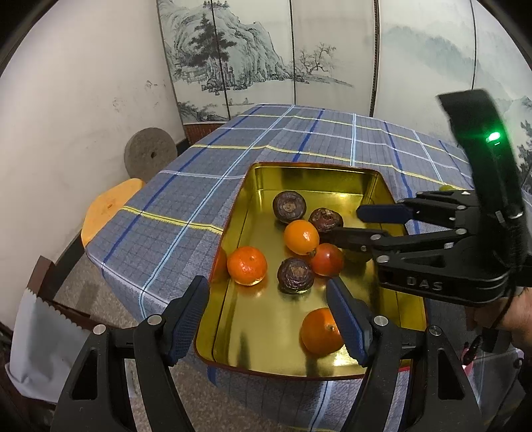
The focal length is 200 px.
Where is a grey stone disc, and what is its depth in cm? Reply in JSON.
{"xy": [150, 149], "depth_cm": 126.8}
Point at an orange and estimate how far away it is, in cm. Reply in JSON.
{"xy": [322, 339], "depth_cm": 13.0}
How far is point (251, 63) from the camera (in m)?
0.959
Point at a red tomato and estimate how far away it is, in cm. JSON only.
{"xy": [326, 258], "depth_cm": 18.2}
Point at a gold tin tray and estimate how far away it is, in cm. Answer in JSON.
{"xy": [248, 330], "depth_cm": 16.6}
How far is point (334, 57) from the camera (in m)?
0.704
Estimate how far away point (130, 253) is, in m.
0.233
